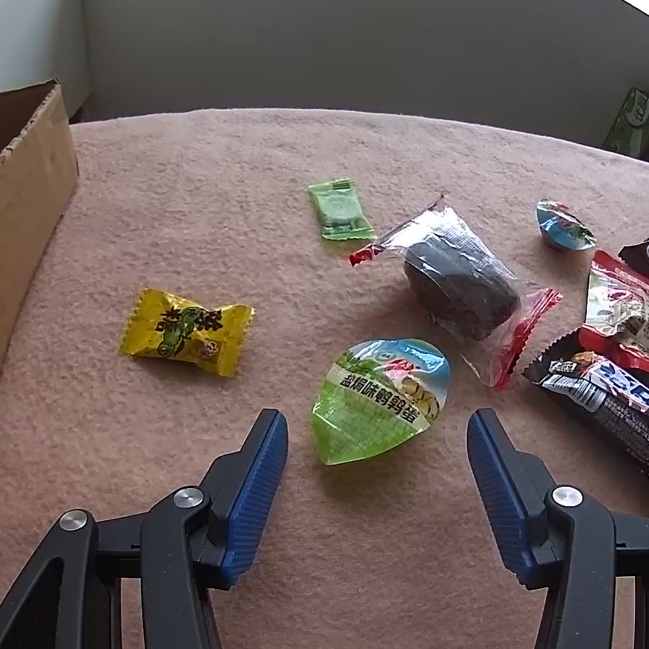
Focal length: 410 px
If the image were rotated 180 degrees in its own plane, which side of the green candy at (340,210) would the yellow candy at (186,331) be on, left or right?
A) left
B) right
B

Say someone nudges the yellow candy at (186,331) straight toward the middle of the picture. Would it slide right or left?
A) right
B) left
A

Suppose the image is mirrored top-to-bottom; is the green quail-egg cup then positioned higher in it than the green candy at (340,210)?
A) yes
B) no
A

Reading the picture as a north-up map, is the green candy at (340,210) further south than the green quail-egg cup?
A) no
B) yes
A

